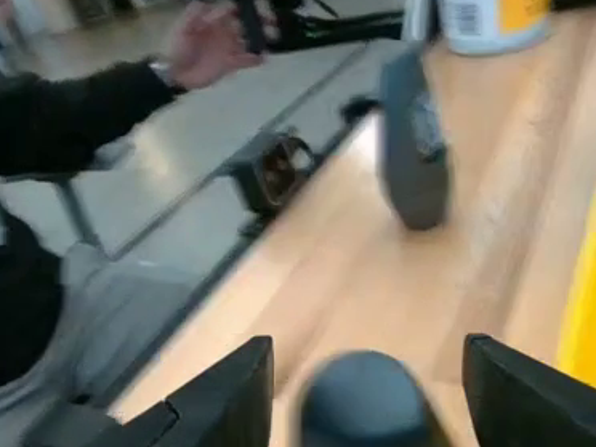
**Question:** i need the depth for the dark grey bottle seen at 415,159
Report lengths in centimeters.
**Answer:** Approximately 30 cm.

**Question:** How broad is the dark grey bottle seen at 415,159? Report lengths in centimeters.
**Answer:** Close to 3 cm.

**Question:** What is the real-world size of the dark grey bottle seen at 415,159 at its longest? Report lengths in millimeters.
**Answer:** 103 mm end to end.

